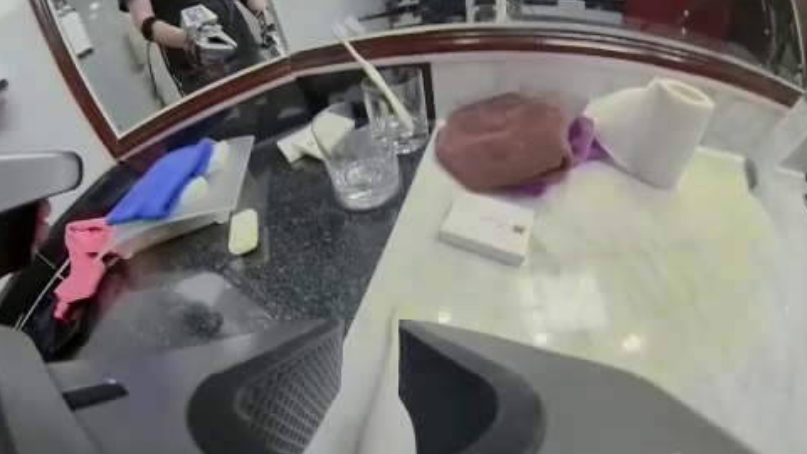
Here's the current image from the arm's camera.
Question: Check whether the small white box at (x=493, y=227) measures more than 6 in from side to side.
A. Yes
B. No
Answer: B

Question: Estimate the distance from the camera to the cup at (x=358, y=157).
A. 1 in
B. 2 in
C. 4 in
D. 9 in
Answer: D

Question: Along the viewing direction, how far away is the cloth at (x=153, y=199)?
A. 21 in
B. 10 in
Answer: B

Question: I'd like the distance from the camera to the small white box at (x=493, y=227).
A. 8 in
B. 19 in
C. 29 in
D. 12 in
Answer: A

